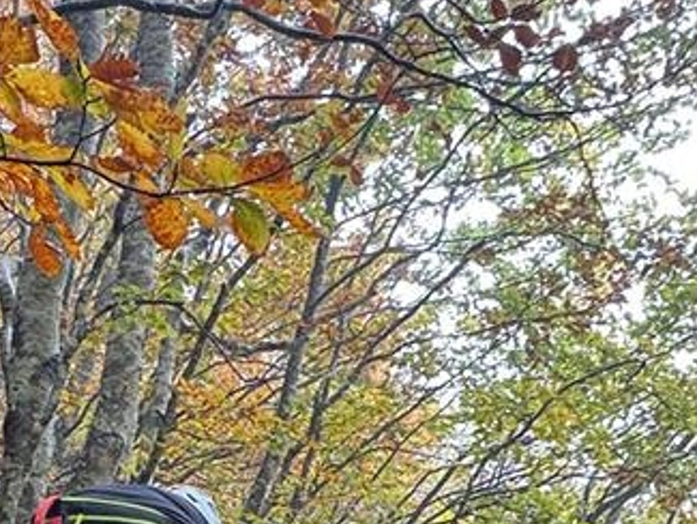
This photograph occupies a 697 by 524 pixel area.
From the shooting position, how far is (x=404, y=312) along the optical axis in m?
11.5

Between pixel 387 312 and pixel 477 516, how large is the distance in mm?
3338

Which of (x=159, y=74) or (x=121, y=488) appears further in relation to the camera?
(x=159, y=74)

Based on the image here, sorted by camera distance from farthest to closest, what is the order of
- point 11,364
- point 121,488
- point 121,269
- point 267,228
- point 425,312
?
point 425,312, point 121,269, point 11,364, point 121,488, point 267,228

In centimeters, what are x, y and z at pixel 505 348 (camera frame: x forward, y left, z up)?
(1154, -179, -101)

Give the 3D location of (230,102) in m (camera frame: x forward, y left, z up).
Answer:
(8.84, 1.07, 1.43)

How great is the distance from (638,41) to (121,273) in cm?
617

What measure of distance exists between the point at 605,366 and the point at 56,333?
22.5ft

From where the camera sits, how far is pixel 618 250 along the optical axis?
35.6 feet

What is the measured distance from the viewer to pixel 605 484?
12950mm

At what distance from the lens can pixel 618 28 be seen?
7456 millimetres

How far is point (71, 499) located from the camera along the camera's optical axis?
341 centimetres

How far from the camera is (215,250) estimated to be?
37.5ft

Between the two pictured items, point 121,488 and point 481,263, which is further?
point 481,263

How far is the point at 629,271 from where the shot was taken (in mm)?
10966

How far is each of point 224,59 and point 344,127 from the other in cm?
391

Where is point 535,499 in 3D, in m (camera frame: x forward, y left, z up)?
(9.79, -1.83, -2.35)

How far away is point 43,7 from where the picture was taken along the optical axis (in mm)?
1830

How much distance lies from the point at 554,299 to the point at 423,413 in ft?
8.22

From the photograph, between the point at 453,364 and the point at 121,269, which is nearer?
the point at 121,269

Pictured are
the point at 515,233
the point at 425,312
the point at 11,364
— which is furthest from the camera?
the point at 425,312

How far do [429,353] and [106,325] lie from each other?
6360 millimetres

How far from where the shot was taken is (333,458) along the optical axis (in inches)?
426
